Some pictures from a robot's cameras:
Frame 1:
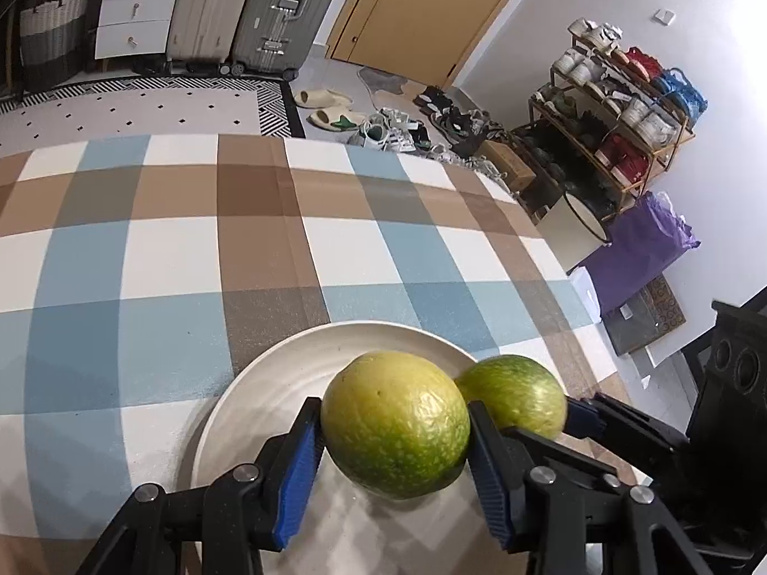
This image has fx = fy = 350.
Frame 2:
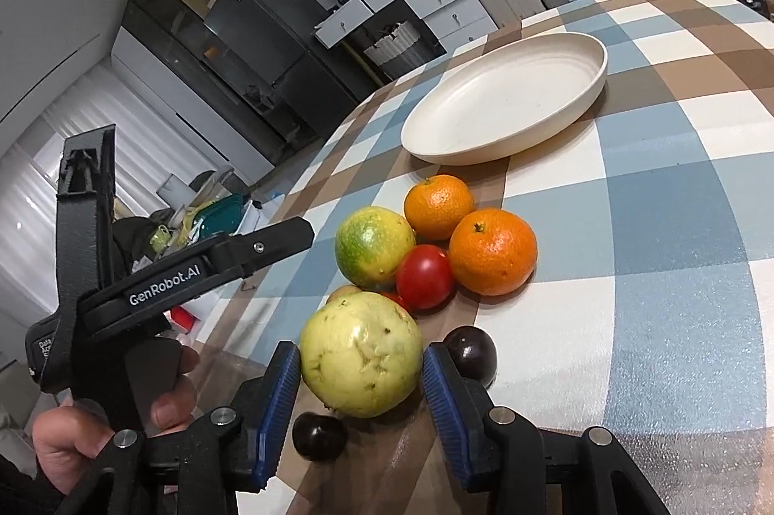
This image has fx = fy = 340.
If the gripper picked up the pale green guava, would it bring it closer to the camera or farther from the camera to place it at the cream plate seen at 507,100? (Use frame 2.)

Farther.

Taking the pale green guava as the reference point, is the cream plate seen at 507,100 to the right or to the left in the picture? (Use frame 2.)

Right.

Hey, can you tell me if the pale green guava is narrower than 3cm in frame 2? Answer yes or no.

No.

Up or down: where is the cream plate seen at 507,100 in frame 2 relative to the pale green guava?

Up.

